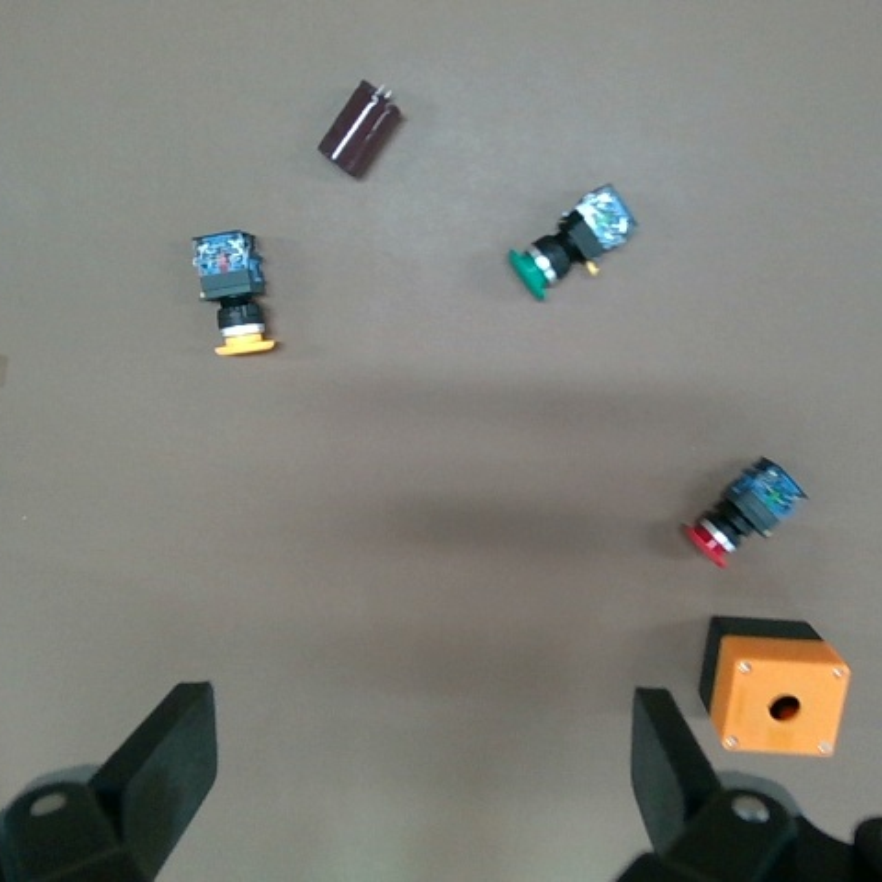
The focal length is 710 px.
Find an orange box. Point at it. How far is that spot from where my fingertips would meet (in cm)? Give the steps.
Where the fingertips would meet: pixel (430, 702), depth: about 16.4 cm
Orange box: pixel (776, 680), depth: about 47.9 cm
Ahead = object depth - fingertip depth = 47.9 - 16.4 = 31.5 cm
Right of the fingertips: about 21.4 cm
Down from the fingertips: about 10.1 cm
Straight-line distance = sqrt(ahead^2 + right^2 + down^2) = sqrt(31.5^2 + 21.4^2 + 10.1^2) = 39.4 cm
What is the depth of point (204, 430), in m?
0.514
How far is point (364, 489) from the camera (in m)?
0.521
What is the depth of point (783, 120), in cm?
45.0
